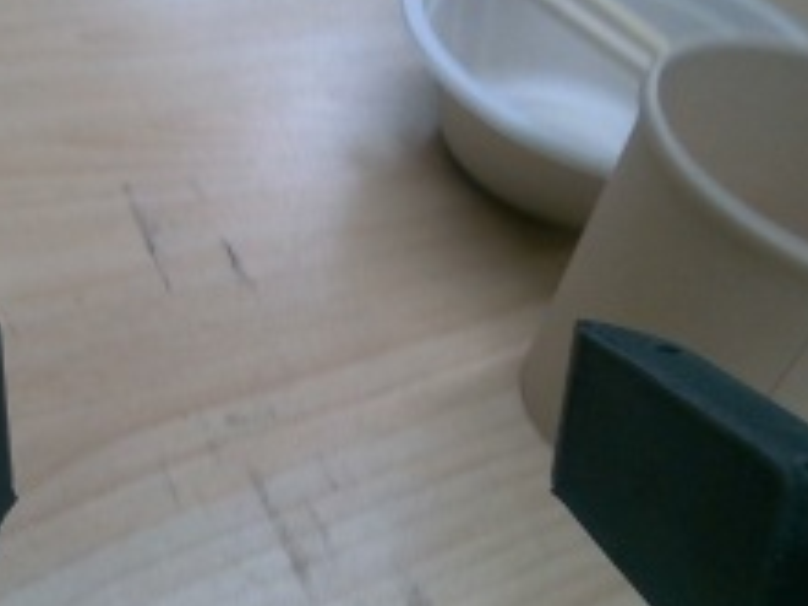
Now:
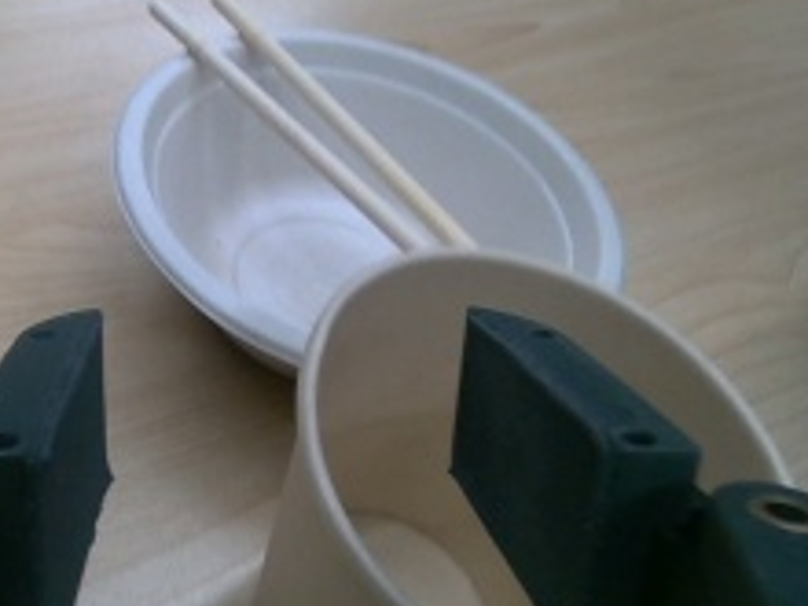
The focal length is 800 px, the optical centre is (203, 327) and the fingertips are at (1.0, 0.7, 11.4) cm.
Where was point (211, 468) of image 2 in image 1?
[470, 279]
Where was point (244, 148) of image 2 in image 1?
[483, 36]
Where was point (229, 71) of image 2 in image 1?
out of view
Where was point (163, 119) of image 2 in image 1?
out of view
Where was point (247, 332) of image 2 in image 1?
[536, 139]
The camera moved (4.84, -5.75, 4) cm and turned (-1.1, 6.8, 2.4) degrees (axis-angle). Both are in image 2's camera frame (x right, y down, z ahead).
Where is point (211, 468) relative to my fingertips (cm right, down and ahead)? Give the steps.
Same point in image 1: (470, 279)
Lens distortion: small
Without the rotation = (470, 279) rotated by (1.1, -6.8, -2.4) degrees = (366, 256)
Disparity in y = 256 - 468 = -212 px
Pixels from centre = 256 - 327 = -71 px
Depth = (focal length · move down - pixels from centre · move ahead) / disparity = (800 · (-5.75) - (-71) · 4) / (-212) = (-4600 - (-284)) / (-212) = -4316 / (-212) = 20.4 cm
Right of the camera = (x - centre x) · depth / focal length = (211 - 203) · 20.4 / 800 = 0.2 cm
Down from the camera = (y - centre y) · depth / focal length = (468 - 327) · 20.4 / 800 = 3.6 cm
Offset = (right, down, depth) - fingertips = (0.2, 3.6, 20.4) - (1.0, 0.7, 11.4) = (-0.8, 2.9, 9.0) cm
Between the fingers? no
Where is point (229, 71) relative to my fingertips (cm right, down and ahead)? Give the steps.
Same point in image 1: out of view, so can't triangulate
Depth by eye ≈ 22.9 cm
Right of the camera = (x - centre x) · depth / focal length = (229 - 203) · 22.9 / 800 = 0.7 cm
Down from the camera = (y - centre y) · depth / focal length = (71 - 327) · 22.9 / 800 = -7.3 cm
Offset = (right, down, depth) - fingertips = (0.7, -7.3, 22.9) - (1.0, 0.7, 11.4) = (-0.3, -8.0, 11.5) cm
Between the fingers? no
